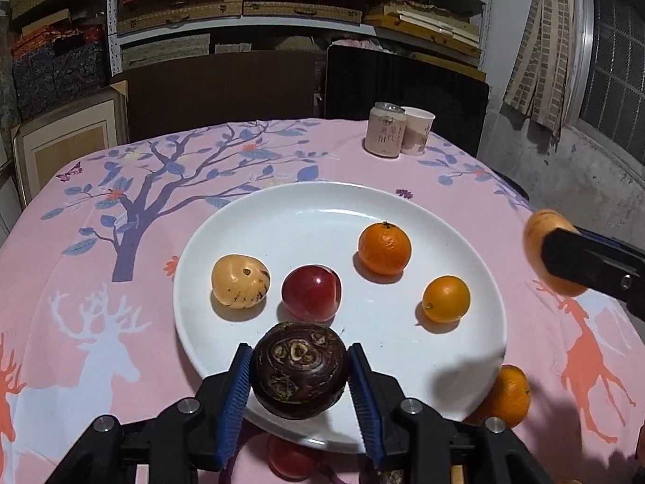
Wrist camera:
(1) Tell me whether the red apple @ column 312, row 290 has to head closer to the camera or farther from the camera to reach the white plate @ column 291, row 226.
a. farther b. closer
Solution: a. farther
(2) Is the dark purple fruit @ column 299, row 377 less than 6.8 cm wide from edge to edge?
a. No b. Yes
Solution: b. Yes
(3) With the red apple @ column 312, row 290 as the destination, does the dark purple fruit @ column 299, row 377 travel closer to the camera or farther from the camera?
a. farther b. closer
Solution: a. farther
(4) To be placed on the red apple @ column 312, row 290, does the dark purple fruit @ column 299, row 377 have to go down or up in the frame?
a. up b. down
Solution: a. up
